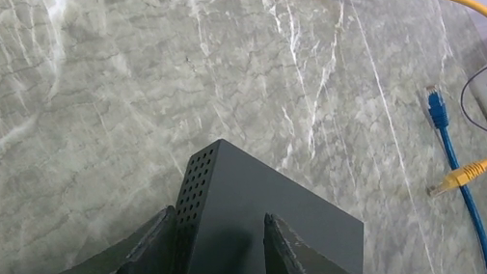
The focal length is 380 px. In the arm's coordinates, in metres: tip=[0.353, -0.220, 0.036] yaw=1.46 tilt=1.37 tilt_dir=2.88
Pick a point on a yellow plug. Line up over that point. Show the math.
Yellow plug: pixel (458, 178)
Where the gripper would land: (219, 220)
Offset right in the picture ≈ 0.228 m
Offset up in the picture ≈ 0.083 m
Picture right, in the arm's axes = (cos(yaw), sin(yaw)) = (cos(1.46), sin(1.46)) = (0.111, 0.994)
Picture up, in the arm's axes = (-sin(yaw), cos(yaw)) = (-0.994, 0.111)
Move = offset right × picture right + offset up × picture up = 0.228 × (0.111, 0.994) + 0.083 × (-0.994, 0.111) = (-0.057, 0.236) m
Target = tip + move = (0.353, -0.220) + (-0.057, 0.236) = (0.296, 0.016) m
Distance to move = √((-0.057)² + 0.236²) = 0.243 m
Lined up before moving (within 0.02 m)? 0.243 ≥ 0.02, so no
